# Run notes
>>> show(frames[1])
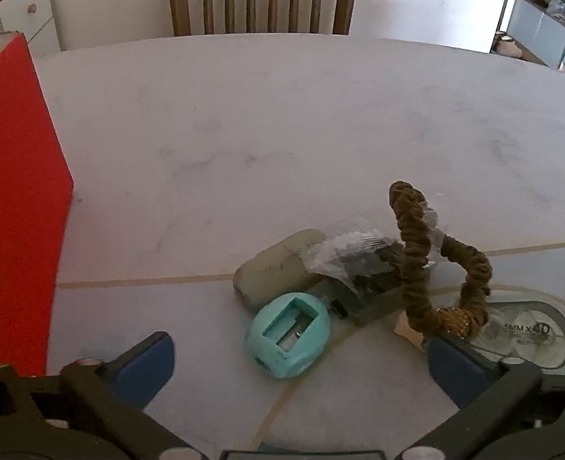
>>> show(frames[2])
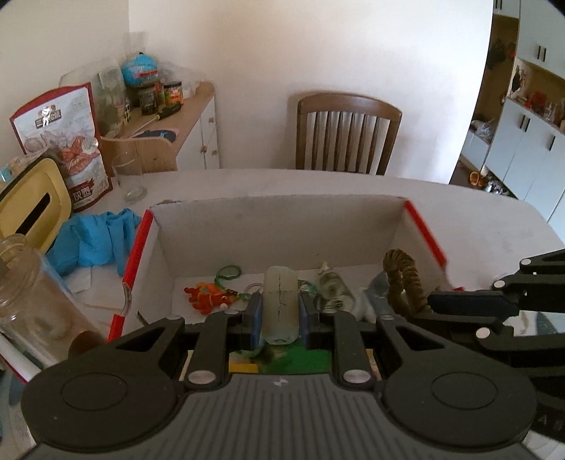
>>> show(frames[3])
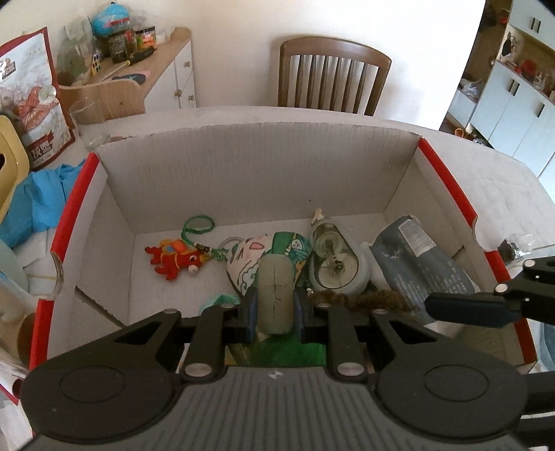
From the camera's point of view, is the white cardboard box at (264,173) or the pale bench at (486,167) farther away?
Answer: the pale bench
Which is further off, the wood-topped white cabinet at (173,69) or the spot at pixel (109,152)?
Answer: the wood-topped white cabinet at (173,69)
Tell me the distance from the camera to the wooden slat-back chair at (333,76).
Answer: approx. 89.7 centimeters
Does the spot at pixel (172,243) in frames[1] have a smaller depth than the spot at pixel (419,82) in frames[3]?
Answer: yes
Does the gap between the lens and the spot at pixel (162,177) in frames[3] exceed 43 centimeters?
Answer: no
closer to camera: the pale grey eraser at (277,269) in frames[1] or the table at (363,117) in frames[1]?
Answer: the pale grey eraser
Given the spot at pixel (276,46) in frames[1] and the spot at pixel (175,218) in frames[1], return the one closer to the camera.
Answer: the spot at pixel (175,218) in frames[1]
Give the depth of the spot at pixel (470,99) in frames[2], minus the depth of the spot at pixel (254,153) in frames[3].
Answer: 76.9 centimeters
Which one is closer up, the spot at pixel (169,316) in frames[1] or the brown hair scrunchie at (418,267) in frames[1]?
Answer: the brown hair scrunchie at (418,267) in frames[1]
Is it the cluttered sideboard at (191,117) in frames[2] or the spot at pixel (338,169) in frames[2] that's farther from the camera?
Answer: the spot at pixel (338,169) in frames[2]
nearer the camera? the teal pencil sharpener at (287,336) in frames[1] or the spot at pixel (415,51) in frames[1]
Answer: the teal pencil sharpener at (287,336) in frames[1]
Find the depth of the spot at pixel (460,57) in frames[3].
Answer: approx. 81.3 centimeters
